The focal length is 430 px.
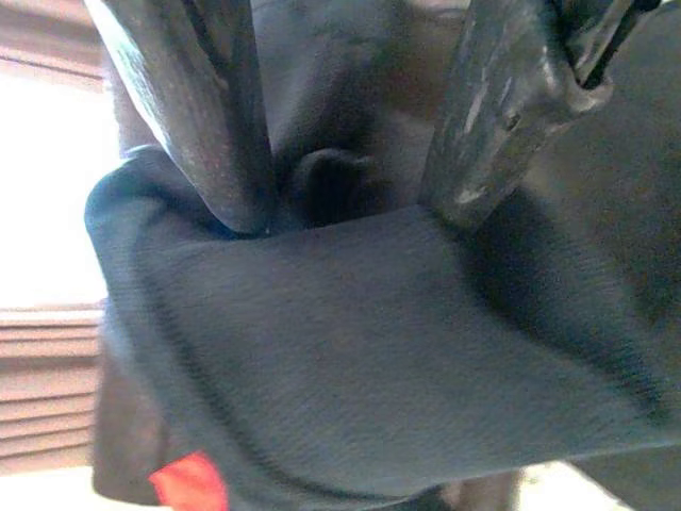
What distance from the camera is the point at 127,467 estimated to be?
2.835 feet

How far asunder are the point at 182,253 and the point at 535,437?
0.076m

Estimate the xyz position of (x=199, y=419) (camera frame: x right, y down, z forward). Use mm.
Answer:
(-26, 31, 81)

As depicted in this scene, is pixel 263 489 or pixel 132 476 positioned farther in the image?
pixel 132 476

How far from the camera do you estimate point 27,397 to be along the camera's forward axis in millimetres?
986

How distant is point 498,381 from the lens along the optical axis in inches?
3.10

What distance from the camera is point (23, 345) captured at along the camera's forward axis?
40.31 inches

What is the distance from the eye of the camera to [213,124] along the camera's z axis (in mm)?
61

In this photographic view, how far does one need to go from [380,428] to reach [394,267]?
0.029 m

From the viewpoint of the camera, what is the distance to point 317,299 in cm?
8.2

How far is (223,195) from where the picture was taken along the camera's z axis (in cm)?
7.7

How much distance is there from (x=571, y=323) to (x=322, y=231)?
0.169ft

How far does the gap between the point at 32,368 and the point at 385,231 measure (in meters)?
1.204

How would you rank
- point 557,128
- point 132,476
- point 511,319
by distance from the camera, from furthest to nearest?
point 132,476, point 511,319, point 557,128

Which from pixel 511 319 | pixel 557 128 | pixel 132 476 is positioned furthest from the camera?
pixel 132 476

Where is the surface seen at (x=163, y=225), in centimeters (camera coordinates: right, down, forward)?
(-3.9, -0.6, 9.5)

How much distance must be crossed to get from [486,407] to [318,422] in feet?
0.100

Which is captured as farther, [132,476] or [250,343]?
[132,476]

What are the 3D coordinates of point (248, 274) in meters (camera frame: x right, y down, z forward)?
(-0.018, 0.004, 0.084)

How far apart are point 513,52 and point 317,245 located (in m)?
0.047

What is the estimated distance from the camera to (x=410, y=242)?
0.084 m

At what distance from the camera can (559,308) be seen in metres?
0.085
